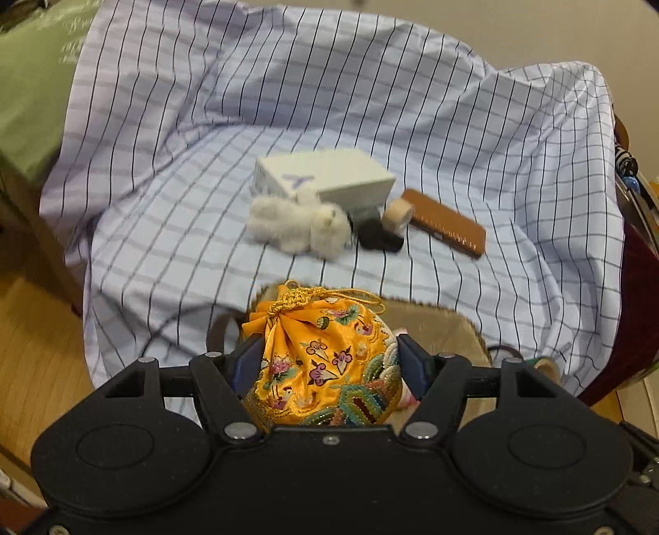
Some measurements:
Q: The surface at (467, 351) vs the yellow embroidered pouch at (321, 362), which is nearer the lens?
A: the yellow embroidered pouch at (321, 362)
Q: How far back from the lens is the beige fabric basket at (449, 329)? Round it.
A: 12 inches
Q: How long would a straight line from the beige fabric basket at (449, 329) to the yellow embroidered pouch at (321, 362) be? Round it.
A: 9 inches
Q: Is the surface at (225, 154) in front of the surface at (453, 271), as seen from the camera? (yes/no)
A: no
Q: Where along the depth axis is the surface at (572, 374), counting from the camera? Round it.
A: 14 inches
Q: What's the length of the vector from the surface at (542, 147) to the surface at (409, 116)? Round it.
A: 11 inches
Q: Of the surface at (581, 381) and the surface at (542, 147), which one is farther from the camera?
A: the surface at (542, 147)
